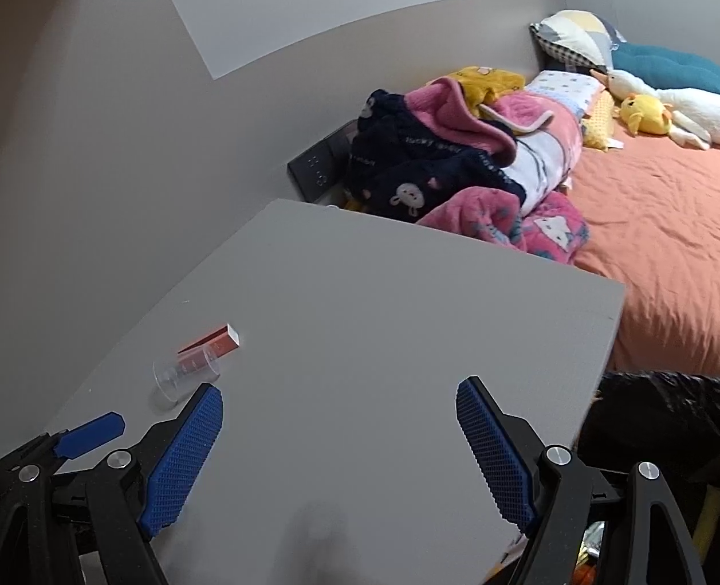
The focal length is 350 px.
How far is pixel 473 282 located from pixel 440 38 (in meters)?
0.76

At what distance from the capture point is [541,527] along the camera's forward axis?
5.3cm

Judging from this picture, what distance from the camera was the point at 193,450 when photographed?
3.41 inches

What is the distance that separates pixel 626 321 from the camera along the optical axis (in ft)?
1.73

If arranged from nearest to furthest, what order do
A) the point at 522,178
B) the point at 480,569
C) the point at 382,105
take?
the point at 480,569 → the point at 382,105 → the point at 522,178

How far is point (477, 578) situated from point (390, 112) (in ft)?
1.82

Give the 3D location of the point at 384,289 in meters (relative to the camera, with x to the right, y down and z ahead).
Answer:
(0.023, -0.003, 0.322)

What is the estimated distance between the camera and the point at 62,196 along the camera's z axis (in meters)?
0.31

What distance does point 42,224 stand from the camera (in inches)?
11.63

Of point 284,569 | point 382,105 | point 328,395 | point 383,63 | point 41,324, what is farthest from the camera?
point 383,63

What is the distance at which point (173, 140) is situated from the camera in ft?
1.30

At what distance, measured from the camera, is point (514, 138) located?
0.45 meters

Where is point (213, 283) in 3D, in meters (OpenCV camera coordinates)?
(-0.191, -0.011, 0.432)

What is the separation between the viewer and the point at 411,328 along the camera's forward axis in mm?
282

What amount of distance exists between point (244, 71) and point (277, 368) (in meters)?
0.43

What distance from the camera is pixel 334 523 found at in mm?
189

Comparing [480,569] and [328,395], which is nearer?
[480,569]

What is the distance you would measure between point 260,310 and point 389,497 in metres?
0.24

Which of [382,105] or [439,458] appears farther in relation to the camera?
[382,105]

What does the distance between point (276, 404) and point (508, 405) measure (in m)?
0.18

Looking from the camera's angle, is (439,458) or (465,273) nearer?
(439,458)

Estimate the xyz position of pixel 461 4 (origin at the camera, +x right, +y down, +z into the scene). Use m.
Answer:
(0.307, -0.820, 0.724)

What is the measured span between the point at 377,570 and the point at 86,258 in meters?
0.47
